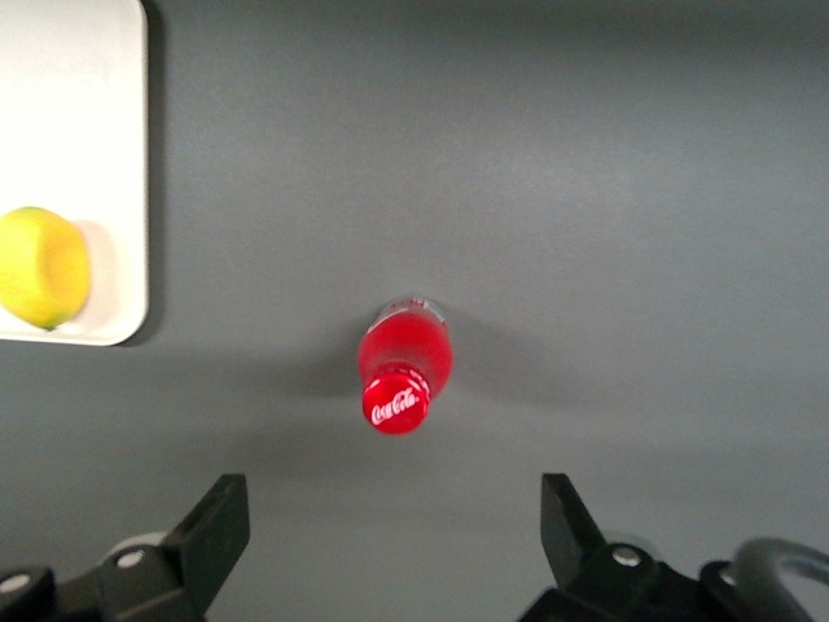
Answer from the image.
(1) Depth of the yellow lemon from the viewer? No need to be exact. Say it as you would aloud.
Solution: thirty-two centimetres
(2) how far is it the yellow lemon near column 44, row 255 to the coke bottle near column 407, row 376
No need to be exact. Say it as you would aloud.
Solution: twenty-eight centimetres
